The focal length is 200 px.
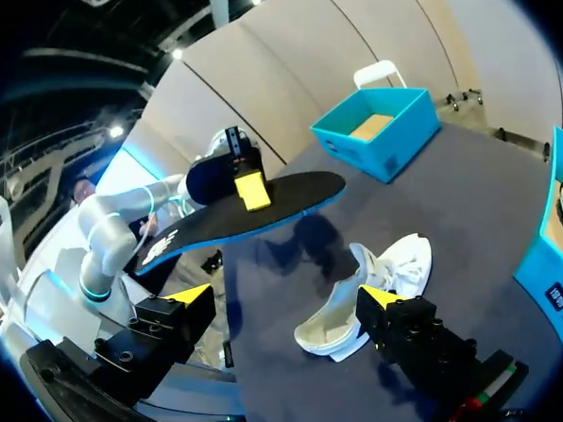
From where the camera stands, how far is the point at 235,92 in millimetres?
1415

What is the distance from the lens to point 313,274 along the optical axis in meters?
0.478

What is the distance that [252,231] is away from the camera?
0.479 ft

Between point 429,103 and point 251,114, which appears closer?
point 429,103

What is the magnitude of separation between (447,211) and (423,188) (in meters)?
0.094

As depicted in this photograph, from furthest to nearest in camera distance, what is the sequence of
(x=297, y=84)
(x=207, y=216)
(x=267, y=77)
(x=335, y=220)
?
(x=297, y=84) > (x=267, y=77) > (x=335, y=220) > (x=207, y=216)

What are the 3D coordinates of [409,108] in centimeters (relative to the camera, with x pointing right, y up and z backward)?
(33.3, 27.4, -39.2)

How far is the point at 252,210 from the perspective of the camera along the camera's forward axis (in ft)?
0.569

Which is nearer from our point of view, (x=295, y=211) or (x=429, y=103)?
(x=295, y=211)

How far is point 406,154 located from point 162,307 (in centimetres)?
59.1

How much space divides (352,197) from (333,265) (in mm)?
213

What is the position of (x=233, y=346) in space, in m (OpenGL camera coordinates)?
(-0.144, -0.398, -0.478)

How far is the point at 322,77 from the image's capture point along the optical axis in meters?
1.556

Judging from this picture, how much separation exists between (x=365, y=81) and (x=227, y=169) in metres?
1.800

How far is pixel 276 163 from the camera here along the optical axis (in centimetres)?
178.4

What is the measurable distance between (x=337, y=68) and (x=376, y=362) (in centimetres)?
205.7

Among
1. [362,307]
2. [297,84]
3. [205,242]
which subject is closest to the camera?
[362,307]

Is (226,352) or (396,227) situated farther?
(226,352)

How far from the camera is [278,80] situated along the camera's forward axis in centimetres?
151.4

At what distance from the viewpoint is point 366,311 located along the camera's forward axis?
0.088m

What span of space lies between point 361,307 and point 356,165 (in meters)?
0.582

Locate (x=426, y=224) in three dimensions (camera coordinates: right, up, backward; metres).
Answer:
(0.310, -0.026, -0.343)

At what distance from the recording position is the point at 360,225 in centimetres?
47.3
